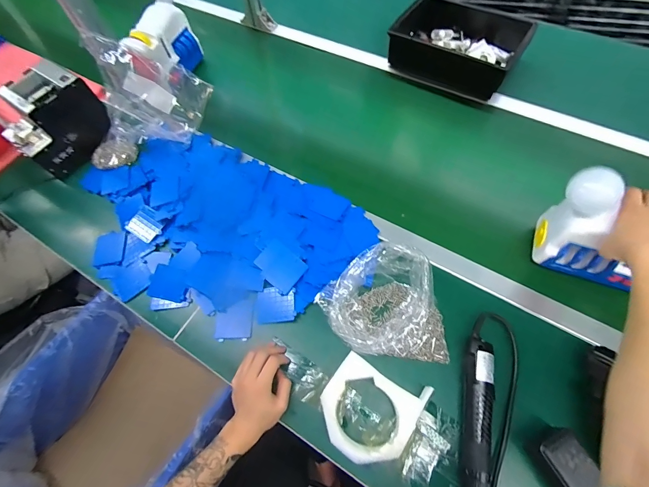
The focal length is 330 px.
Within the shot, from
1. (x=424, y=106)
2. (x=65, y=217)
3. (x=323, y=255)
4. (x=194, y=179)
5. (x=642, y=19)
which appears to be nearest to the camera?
(x=323, y=255)

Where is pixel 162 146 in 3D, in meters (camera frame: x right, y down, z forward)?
(-0.361, -0.217, 0.725)

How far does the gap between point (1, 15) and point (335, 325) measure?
84.91 inches

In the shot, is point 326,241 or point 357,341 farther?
point 326,241

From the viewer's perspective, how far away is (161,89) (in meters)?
0.660

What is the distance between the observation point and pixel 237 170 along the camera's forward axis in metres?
0.672

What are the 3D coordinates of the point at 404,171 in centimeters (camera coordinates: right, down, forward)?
(43.9, -39.6, 178.3)

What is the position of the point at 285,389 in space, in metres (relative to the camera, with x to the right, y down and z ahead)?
(-0.057, 0.216, 0.482)

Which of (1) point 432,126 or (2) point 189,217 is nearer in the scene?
(2) point 189,217

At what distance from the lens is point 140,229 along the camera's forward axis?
24.65 inches

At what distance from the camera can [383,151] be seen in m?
1.722

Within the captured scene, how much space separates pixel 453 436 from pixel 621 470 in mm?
222

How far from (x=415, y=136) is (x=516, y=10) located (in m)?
0.714

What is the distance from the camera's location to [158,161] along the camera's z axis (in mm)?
706

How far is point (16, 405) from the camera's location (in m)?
0.673

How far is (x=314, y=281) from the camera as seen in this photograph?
560 millimetres

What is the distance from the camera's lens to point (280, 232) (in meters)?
0.603

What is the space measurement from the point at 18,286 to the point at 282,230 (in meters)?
0.719

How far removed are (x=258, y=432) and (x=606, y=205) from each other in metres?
0.562

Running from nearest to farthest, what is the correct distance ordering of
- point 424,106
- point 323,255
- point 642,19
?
point 323,255 → point 642,19 → point 424,106

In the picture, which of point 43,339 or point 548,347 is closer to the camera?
point 548,347

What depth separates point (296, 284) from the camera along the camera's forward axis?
1.851ft

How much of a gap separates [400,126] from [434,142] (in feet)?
0.641
